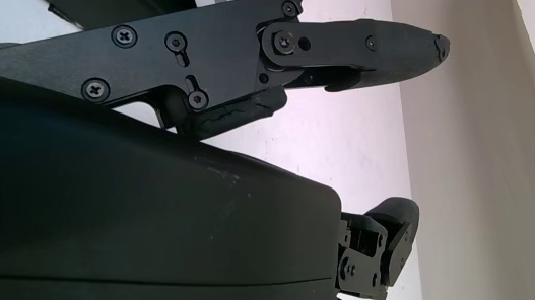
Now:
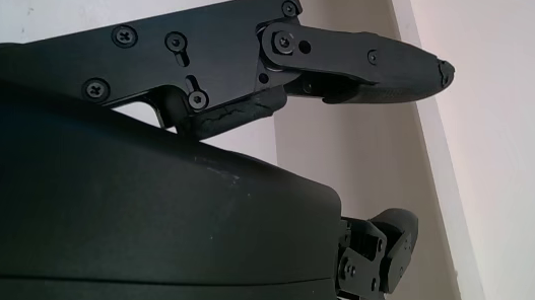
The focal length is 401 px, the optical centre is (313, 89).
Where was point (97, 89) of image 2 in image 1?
on the gripper
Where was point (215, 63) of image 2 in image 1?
on the gripper
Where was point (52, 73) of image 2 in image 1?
on the gripper
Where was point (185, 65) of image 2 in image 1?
on the gripper
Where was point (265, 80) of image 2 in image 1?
on the gripper
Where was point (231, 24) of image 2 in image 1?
on the gripper
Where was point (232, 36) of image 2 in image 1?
on the gripper
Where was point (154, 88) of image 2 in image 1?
on the gripper
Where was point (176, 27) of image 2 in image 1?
on the gripper
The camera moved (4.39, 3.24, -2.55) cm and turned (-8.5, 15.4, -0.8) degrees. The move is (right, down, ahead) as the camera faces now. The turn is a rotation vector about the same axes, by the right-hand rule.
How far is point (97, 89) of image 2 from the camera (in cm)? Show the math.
Match in image 1: it moves with the camera, so can't triangulate
Depth ≈ 6.6 cm
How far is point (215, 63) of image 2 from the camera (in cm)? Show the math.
Match in image 1: it moves with the camera, so can't triangulate
Depth ≈ 7.8 cm
